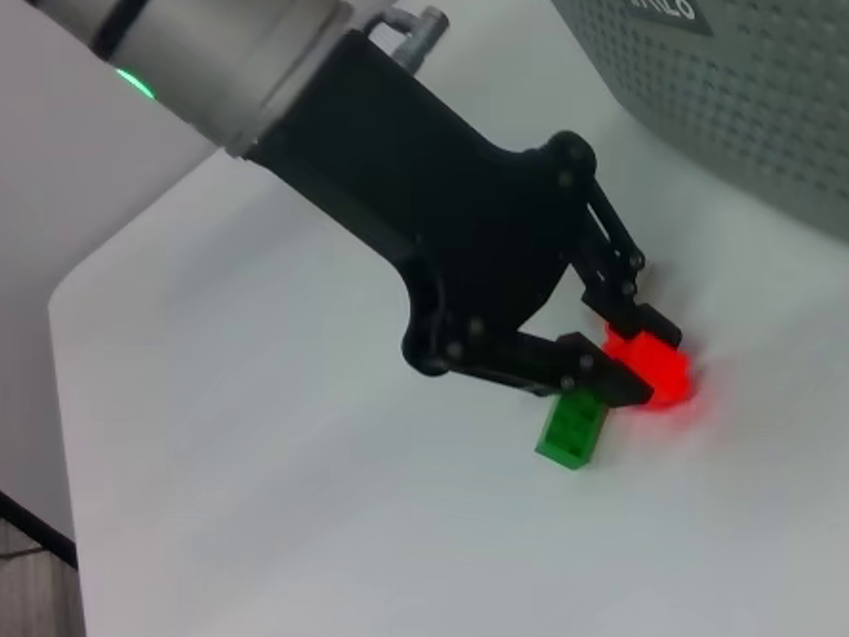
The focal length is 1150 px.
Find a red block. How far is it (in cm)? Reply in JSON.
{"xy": [647, 369], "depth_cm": 39.0}
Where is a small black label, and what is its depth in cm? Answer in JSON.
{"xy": [657, 2], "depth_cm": 36.8}
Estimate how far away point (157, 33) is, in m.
0.289
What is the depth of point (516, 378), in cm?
34.8
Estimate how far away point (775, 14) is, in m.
0.311
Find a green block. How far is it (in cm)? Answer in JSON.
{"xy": [571, 430], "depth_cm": 39.8}
